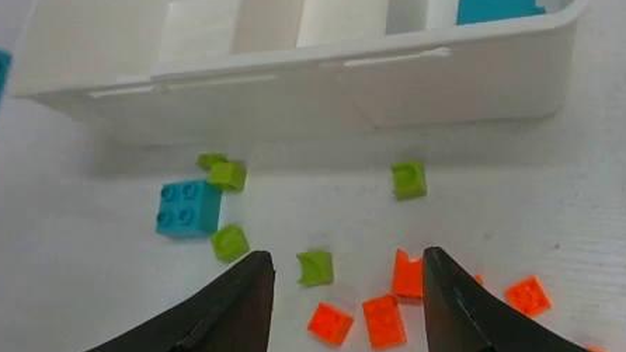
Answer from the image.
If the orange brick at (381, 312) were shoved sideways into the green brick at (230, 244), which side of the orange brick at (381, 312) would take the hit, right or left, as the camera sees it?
left
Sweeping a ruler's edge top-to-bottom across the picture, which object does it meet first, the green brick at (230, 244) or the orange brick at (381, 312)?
the green brick
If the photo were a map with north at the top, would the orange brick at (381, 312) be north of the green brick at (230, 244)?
no
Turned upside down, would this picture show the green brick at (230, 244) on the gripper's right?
yes
